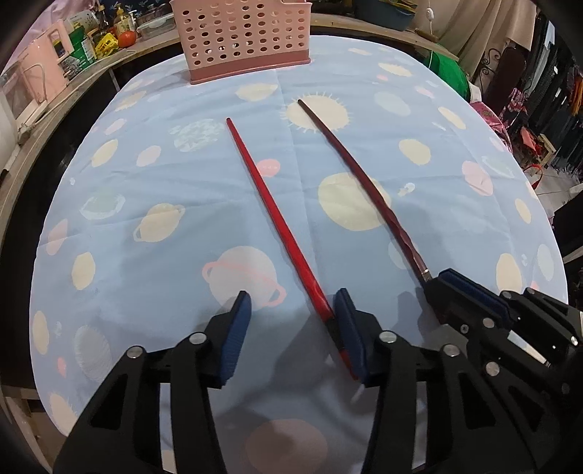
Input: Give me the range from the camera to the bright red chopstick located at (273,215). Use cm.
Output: Approx. 14.6 centimetres.
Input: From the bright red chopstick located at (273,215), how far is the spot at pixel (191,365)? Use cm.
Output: Approx. 10.5 centimetres.
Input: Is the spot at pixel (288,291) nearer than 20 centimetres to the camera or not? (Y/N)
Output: Y.
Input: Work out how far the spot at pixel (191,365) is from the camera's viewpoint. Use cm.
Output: Approx. 6.1 centimetres.
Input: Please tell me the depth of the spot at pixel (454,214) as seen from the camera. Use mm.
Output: Approx. 147 millimetres.
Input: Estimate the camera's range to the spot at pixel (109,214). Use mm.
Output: Approx. 148 millimetres.
